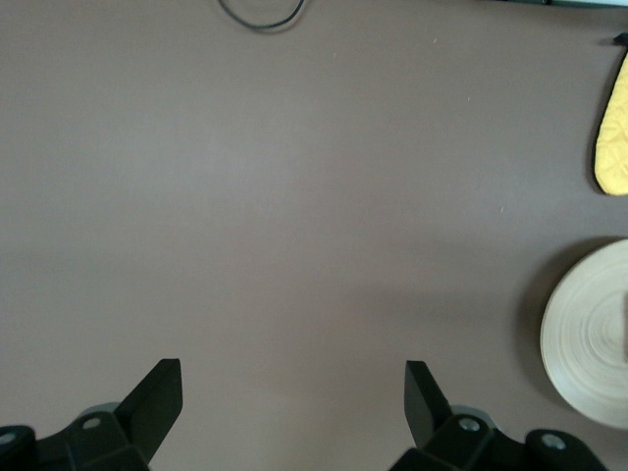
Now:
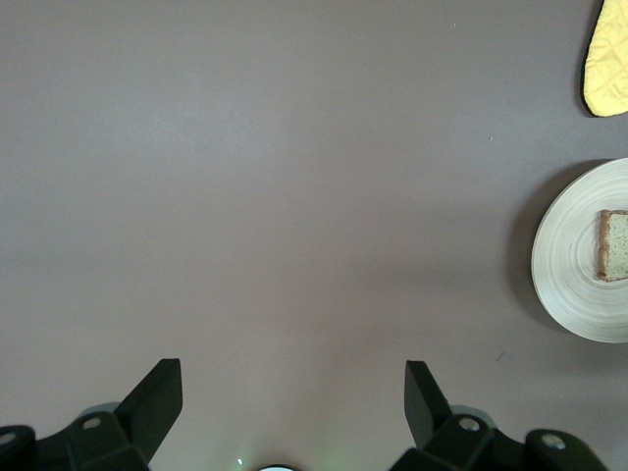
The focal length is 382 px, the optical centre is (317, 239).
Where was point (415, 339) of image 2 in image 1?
hidden
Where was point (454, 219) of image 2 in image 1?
[462, 286]
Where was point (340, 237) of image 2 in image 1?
[345, 298]
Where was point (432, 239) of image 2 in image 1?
[438, 305]
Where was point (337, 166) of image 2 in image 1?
[346, 227]
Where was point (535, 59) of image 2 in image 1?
[547, 135]
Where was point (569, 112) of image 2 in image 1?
[580, 188]
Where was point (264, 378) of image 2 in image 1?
[258, 436]
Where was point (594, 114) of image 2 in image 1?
[605, 192]
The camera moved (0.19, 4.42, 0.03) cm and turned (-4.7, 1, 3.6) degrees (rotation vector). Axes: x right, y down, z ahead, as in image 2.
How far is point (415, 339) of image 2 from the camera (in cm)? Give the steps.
Match in image 1: hidden, so can't triangulate
Estimated depth ≈ 66.8 cm
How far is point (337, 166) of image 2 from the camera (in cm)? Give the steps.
Match in image 1: (346, 227)
Lens distortion: small
Without the rotation = (346, 227) rotated by (4.7, -1, -3.6) degrees = (338, 194)
Parallax in y = 194 - 166 = 28 px
Pixels from centre = 194 - 239 = -45 px
Depth = (focal length * move down - pixels from centre * move ahead) / parallax = (382 * 4.42 - (-45) * 0.03) / 28 = (1688.44 - (-1.35)) / 28 = 1689.79 / 28 = 60.3 cm
